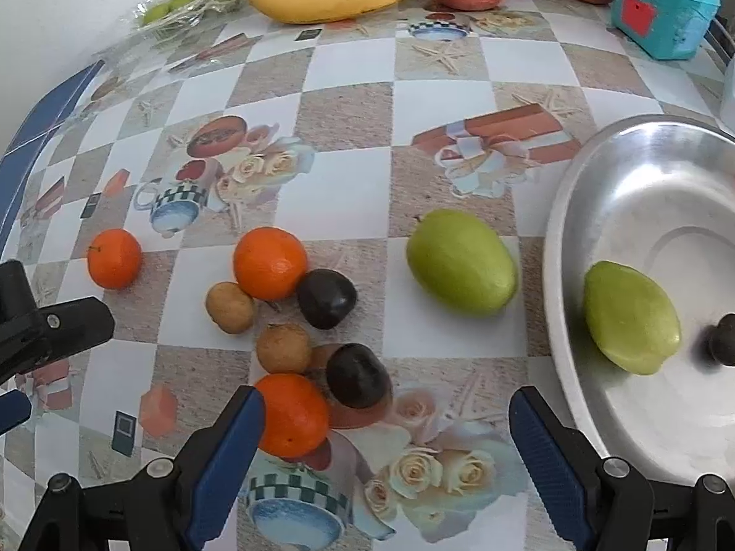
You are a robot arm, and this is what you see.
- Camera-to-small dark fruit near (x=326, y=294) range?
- 16.2 cm.
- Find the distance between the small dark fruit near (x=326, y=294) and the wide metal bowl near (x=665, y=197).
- 19.8 cm.
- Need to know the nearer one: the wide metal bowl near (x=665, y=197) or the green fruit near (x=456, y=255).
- The green fruit.
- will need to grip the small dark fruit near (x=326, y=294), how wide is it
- 2.6 cm.
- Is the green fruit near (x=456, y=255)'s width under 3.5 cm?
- No.
